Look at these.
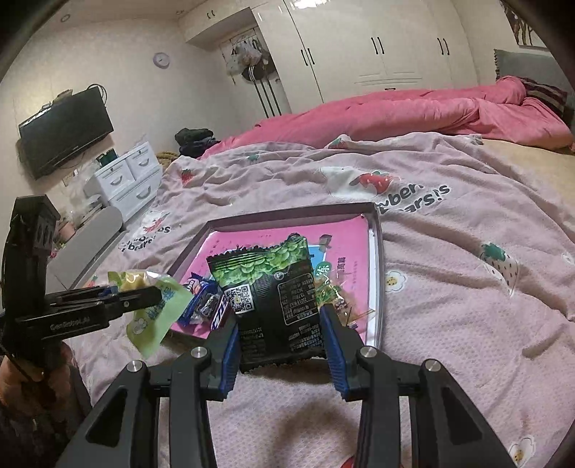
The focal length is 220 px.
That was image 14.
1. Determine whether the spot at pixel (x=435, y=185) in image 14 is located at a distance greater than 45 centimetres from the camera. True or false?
False.
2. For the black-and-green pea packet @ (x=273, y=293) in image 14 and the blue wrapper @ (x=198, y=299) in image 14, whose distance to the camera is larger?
The blue wrapper.
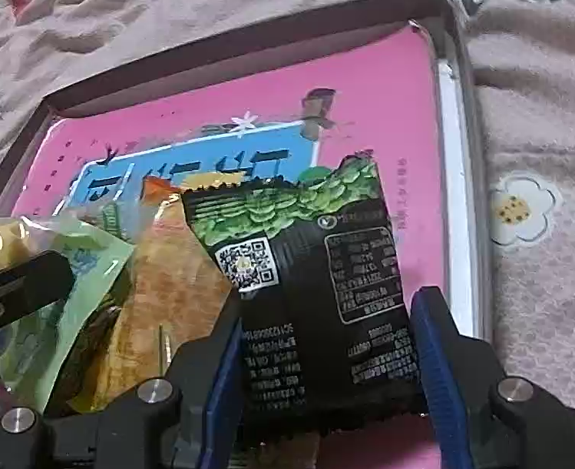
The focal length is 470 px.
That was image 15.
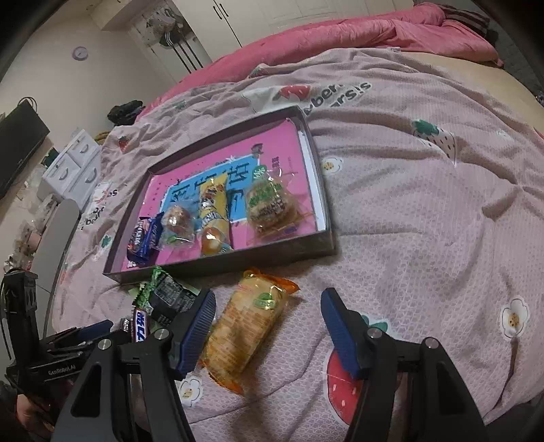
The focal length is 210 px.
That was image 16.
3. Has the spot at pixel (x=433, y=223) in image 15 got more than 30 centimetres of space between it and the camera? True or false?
False.
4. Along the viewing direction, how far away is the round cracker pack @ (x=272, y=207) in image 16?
Approximately 17.0 centimetres.
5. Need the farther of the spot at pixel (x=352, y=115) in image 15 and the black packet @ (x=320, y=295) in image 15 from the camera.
The spot at pixel (x=352, y=115) in image 15.
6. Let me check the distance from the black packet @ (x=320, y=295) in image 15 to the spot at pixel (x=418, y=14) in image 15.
Approximately 17.5 centimetres.
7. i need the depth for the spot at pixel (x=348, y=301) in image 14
Approximately 18.5 centimetres.
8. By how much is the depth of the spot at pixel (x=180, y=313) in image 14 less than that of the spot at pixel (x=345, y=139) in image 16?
5.3 centimetres.
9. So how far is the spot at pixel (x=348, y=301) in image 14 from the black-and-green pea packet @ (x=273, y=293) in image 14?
Approximately 11.0 centimetres.
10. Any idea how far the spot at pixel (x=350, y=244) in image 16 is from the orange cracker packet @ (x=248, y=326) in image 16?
Approximately 9.9 centimetres.
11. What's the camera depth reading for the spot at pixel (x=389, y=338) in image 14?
Approximately 16.8 centimetres.
